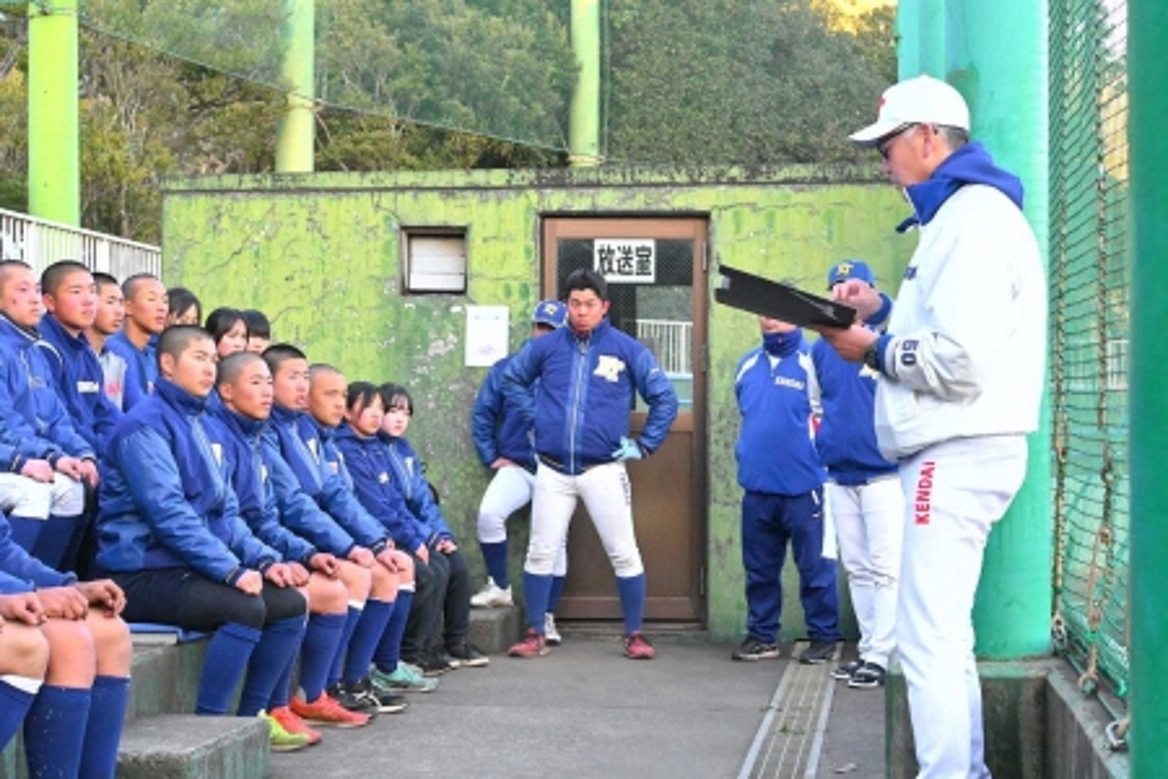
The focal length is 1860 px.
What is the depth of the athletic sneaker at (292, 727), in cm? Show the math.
Opposite edges: (273, 707), (316, 743)
Actual size across the line of sight ~ 20.8 cm
Size in the image = sqrt((316 - 273)**2 + (743 - 707)**2) = 56 px
Distance from the camera = focal length * actual size / size in the image = 1860 * 20.8 / 56 = 690.9 cm
